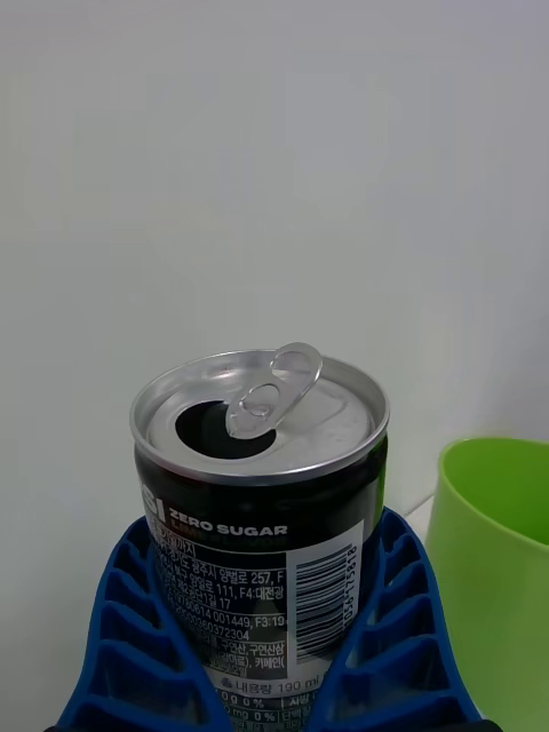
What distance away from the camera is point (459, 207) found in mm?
482

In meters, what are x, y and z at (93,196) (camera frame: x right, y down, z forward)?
(-0.095, -0.091, 0.235)

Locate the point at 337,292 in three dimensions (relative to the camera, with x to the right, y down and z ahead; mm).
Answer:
(57, -66, 391)

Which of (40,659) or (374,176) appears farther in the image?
(374,176)

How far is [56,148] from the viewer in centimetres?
21.8

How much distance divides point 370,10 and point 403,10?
0.04 meters

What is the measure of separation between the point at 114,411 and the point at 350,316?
227 mm

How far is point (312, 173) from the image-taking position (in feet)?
1.09

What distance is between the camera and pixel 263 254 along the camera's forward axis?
324 mm

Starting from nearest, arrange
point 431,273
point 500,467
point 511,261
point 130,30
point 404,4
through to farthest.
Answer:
1. point 130,30
2. point 404,4
3. point 500,467
4. point 431,273
5. point 511,261

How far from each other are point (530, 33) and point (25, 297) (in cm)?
55.9

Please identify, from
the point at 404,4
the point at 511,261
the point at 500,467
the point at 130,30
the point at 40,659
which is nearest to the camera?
the point at 130,30

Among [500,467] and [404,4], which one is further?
[500,467]

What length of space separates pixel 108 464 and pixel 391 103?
0.35 metres

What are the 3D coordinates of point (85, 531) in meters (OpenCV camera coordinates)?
(-0.123, 0.107, 0.293)

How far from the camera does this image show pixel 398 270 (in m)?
0.44

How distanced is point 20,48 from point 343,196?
23.4 cm

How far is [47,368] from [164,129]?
0.486ft

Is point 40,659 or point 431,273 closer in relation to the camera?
point 40,659

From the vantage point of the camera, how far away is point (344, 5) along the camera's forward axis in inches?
11.95

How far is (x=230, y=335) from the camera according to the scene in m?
0.33

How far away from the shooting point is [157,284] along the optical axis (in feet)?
0.90

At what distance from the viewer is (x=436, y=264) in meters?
0.48
